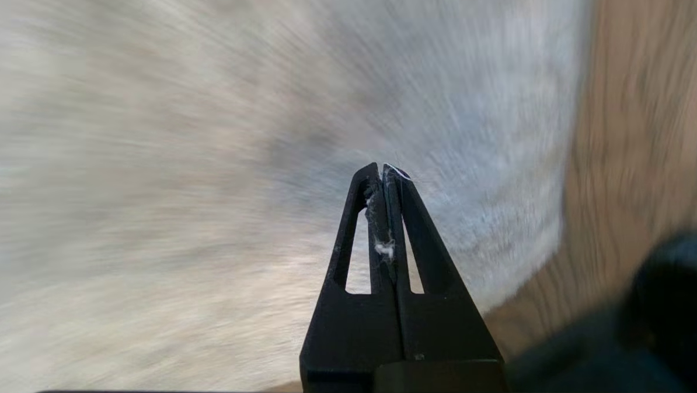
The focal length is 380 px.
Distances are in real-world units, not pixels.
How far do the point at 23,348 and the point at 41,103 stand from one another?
15.1 cm

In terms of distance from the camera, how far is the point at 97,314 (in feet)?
0.65

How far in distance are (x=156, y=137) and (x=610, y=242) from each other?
1.240ft

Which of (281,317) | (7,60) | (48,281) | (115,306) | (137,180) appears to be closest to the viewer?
(7,60)

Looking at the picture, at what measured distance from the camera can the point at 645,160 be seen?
28.4 centimetres

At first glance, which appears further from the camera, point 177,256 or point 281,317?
point 281,317

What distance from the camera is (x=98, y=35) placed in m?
0.12

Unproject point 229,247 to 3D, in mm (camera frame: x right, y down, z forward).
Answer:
(-59, 26, 190)

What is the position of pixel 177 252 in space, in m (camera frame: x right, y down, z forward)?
(-0.082, 0.027, 0.182)

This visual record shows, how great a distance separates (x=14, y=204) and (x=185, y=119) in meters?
0.08

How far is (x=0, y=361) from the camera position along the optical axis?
20.4 cm

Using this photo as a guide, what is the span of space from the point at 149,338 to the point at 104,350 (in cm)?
2.5

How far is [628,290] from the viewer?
398 millimetres

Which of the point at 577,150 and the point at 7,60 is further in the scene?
the point at 577,150

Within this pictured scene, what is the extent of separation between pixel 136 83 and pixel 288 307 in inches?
5.94

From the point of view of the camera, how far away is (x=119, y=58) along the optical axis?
12.6 centimetres

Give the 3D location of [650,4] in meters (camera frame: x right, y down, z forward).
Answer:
(0.156, -0.098, 0.195)

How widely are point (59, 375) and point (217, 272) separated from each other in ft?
0.41

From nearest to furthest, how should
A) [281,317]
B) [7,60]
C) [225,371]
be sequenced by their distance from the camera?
[7,60] < [281,317] < [225,371]

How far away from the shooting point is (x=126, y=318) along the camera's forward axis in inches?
8.00

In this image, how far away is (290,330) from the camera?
247mm

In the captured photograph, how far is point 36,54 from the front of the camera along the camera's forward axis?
120mm
